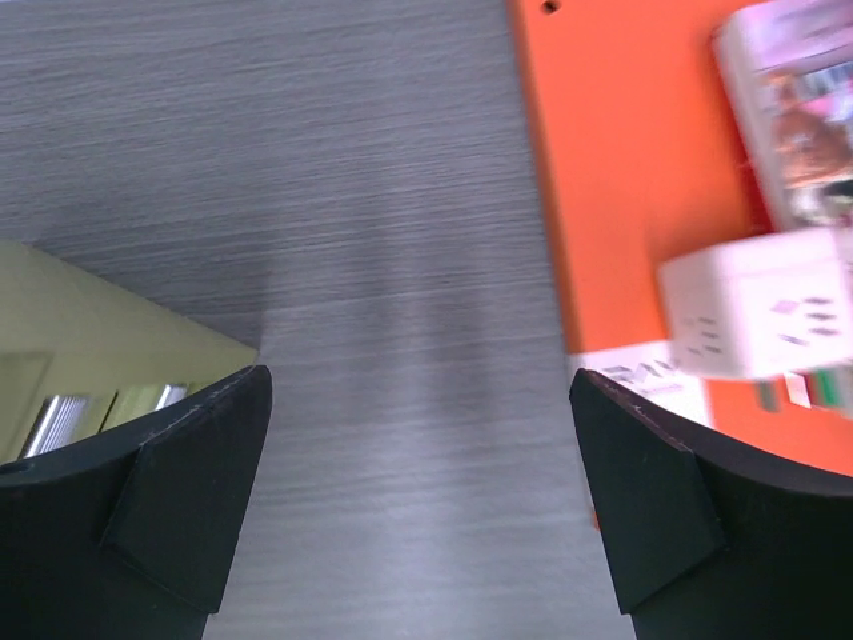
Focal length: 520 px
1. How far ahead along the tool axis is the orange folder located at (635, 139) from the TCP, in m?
0.161 metres
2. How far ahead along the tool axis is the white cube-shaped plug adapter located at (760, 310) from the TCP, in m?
0.055 metres
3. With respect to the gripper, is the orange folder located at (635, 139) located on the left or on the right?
right
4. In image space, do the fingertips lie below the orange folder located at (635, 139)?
yes
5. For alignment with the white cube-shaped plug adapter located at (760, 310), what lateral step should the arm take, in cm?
13.6 centimetres to the right
